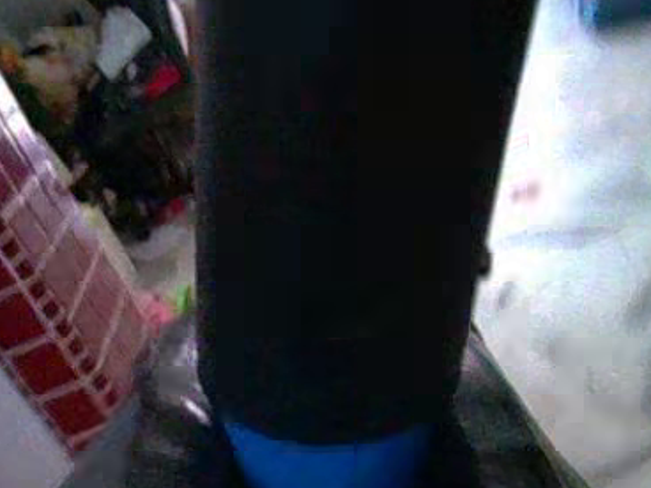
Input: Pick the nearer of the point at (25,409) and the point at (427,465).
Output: The point at (427,465).
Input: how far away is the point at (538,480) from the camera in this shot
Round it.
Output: About 6 centimetres.
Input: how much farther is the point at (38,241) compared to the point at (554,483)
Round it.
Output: About 47 centimetres.
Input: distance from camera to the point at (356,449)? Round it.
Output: About 6 centimetres.
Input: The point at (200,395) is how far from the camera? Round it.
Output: About 6 centimetres.
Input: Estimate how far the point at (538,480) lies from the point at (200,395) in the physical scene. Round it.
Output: About 3 centimetres.
